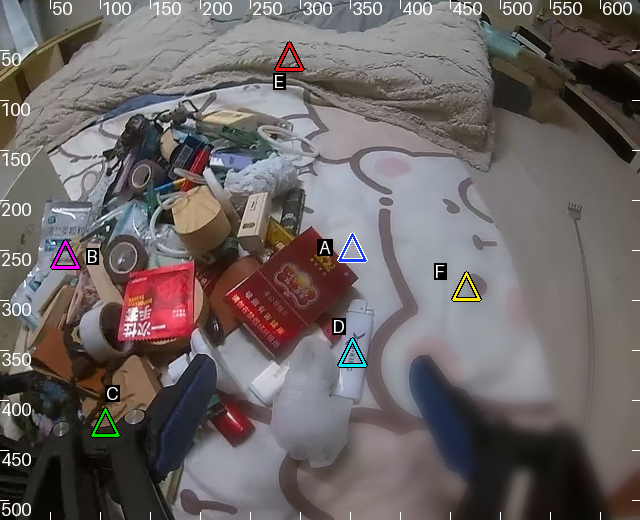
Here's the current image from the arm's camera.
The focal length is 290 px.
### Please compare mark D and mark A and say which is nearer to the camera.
mark D

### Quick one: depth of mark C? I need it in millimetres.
131

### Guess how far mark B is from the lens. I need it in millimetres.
208

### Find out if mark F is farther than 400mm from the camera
no

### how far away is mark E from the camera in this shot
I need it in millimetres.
388

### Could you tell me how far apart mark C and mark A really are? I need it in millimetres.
239

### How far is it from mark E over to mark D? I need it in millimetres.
449

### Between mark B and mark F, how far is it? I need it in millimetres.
380

